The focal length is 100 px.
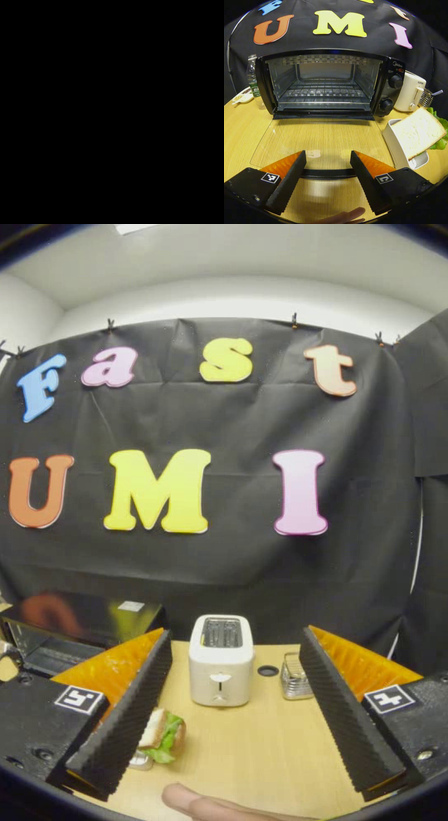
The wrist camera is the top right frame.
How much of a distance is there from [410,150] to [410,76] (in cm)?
23.9

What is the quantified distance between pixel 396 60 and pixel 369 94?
0.12m

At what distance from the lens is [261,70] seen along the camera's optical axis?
0.15 meters

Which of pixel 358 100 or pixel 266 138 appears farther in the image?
pixel 358 100

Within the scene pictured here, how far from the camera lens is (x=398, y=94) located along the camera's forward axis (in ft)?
0.67

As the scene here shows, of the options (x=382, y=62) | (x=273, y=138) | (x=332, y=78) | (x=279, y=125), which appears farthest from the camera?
(x=332, y=78)

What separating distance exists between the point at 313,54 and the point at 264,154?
251 mm

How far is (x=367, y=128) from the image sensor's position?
9.30 inches

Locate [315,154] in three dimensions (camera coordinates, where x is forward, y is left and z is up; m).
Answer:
(0.175, 0.038, -0.093)

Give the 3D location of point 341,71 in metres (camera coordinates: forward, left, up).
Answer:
(0.377, -0.027, 0.185)

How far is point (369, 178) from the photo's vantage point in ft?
0.24

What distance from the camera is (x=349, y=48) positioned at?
50.0 centimetres

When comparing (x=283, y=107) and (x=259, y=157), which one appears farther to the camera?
(x=283, y=107)

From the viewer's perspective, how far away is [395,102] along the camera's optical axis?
221mm

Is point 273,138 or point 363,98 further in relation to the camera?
point 363,98

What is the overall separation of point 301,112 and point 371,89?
18.2 cm

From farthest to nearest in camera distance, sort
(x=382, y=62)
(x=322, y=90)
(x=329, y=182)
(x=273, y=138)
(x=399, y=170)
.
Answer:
1. (x=322, y=90)
2. (x=273, y=138)
3. (x=382, y=62)
4. (x=329, y=182)
5. (x=399, y=170)

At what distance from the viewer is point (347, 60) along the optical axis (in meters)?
0.24

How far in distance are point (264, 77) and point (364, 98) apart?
0.826ft

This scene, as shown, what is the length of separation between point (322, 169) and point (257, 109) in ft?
1.03

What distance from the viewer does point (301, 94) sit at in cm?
28.2

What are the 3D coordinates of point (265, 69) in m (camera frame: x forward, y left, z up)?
(0.154, 0.148, 0.105)

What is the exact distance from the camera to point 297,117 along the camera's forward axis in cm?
22.8
